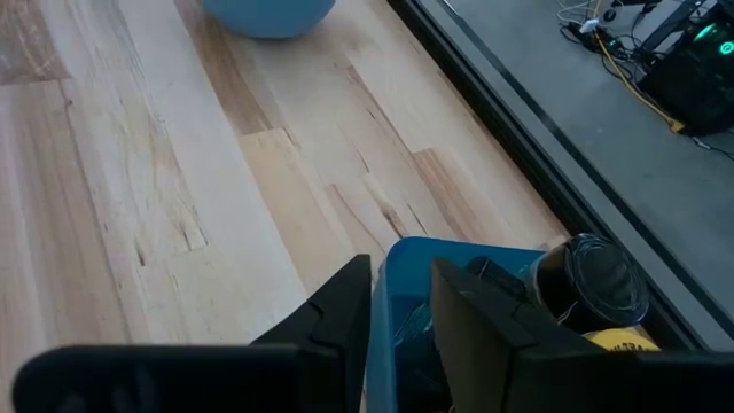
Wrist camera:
[INFO] jaw tips to the blue bin @ (404, 282) forward along the tool axis (inches): 3.2
[INFO] Image-frame vertical shift to point the gripper at the blue bin @ (404, 282): down
[INFO] fingertip-to-blue bin @ (404, 282) lateral offset (inches; positive means right): 0.4
